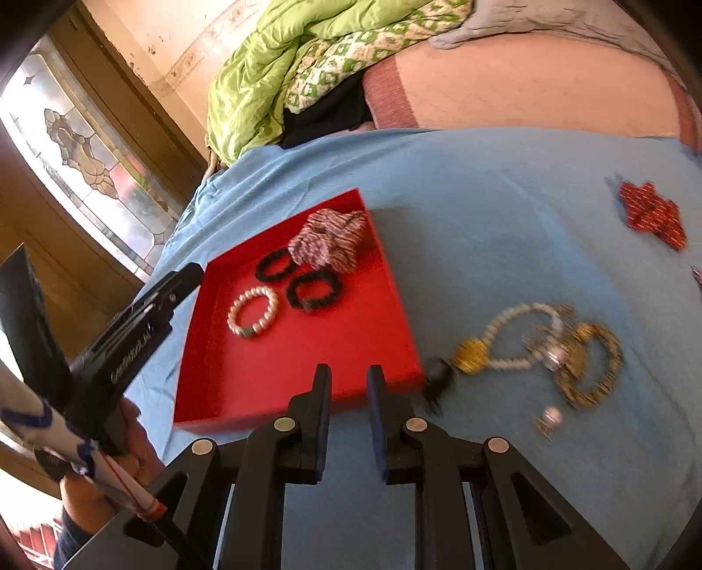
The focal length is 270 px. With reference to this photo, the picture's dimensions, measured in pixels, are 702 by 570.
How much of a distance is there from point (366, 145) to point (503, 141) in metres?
0.255

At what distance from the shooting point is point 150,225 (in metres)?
0.840

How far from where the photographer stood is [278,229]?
0.332m

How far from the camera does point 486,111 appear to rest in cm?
34.9

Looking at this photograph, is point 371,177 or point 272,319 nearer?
point 272,319

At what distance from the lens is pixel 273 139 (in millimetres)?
575

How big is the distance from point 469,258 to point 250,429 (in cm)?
24.8

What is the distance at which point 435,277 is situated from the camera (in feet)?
0.752

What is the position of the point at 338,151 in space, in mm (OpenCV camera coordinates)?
(-15, -296, 468)

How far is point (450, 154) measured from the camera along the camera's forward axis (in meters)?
0.334

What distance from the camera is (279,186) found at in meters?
0.472

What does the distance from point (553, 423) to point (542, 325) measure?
74 millimetres

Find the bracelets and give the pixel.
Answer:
(566, 351)

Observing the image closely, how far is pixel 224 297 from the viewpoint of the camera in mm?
339

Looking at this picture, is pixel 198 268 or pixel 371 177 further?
pixel 371 177

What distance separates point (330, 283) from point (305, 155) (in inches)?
13.88

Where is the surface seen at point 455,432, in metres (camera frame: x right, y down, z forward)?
(0.071, 0.085, 0.151)

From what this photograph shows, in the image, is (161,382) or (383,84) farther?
(383,84)
